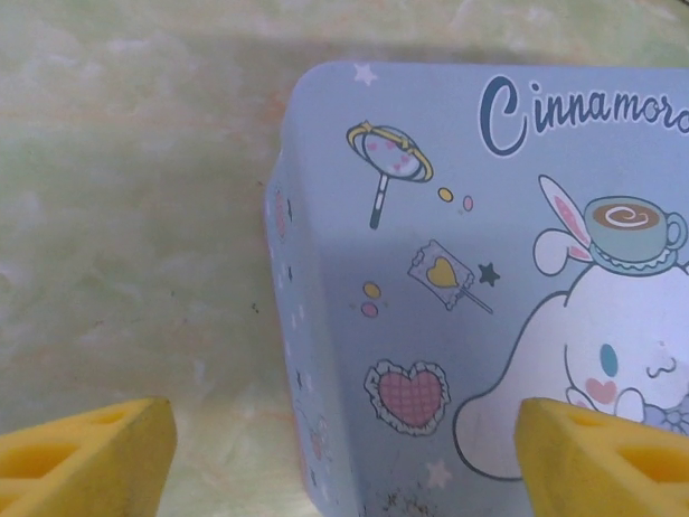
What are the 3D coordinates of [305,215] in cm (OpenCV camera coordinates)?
(-0.8, -0.9, 9.6)

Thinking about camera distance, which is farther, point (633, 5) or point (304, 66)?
point (633, 5)

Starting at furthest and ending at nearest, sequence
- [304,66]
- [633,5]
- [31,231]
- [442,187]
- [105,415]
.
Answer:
[633,5], [304,66], [31,231], [442,187], [105,415]

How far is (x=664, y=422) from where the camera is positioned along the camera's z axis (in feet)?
0.377

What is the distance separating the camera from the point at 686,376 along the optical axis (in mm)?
120

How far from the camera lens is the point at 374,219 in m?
0.099

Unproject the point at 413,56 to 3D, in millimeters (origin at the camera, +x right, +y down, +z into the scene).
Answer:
(32, -95, 206)

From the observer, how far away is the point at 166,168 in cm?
16.1

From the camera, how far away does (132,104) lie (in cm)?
16.2

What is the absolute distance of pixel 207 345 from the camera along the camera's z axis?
154mm

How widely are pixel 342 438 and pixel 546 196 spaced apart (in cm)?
8.0

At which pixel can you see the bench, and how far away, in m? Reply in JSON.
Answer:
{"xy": [116, 210], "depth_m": 0.153}

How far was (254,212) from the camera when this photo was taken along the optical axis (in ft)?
0.553

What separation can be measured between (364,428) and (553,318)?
5.6 centimetres

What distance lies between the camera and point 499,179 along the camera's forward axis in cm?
11.2

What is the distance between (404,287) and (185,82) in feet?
0.420

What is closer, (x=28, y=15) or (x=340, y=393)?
(x=340, y=393)

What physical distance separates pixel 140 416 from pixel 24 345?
86 mm
